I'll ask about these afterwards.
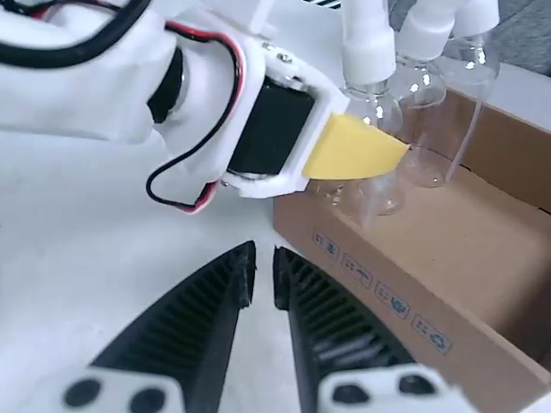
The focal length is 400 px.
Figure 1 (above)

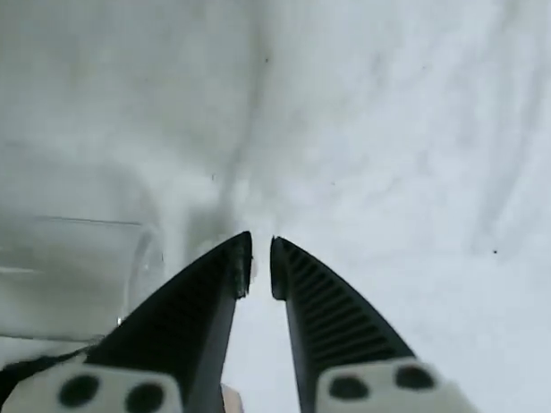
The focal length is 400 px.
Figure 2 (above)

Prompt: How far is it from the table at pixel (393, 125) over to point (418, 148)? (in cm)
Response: 1.1

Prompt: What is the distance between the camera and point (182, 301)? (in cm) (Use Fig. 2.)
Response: 10.4

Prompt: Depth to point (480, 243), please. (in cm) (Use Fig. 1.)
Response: 24.9

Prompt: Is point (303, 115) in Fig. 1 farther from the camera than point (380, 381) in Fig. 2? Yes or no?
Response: Yes.

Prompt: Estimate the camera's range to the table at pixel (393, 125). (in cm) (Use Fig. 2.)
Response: 12.5

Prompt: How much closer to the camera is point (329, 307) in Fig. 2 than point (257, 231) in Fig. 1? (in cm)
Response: 14.8

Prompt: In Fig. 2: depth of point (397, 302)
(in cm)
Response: 15.8

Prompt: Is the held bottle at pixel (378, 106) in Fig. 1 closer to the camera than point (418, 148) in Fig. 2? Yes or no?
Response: No.

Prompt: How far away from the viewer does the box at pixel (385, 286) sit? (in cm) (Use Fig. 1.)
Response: 17.9

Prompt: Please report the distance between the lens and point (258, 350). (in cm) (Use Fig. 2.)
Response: 17.9

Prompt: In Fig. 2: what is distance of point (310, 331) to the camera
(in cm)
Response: 9.6

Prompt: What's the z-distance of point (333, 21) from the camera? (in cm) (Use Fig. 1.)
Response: 48.6

